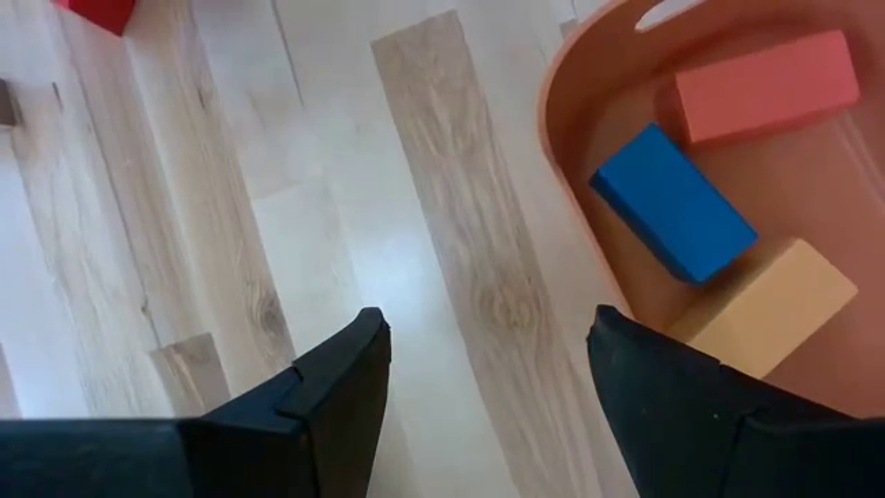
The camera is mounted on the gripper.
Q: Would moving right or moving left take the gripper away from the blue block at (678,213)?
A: left
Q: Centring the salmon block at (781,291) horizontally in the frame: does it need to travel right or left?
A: left
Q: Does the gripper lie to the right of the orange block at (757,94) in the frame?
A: nope
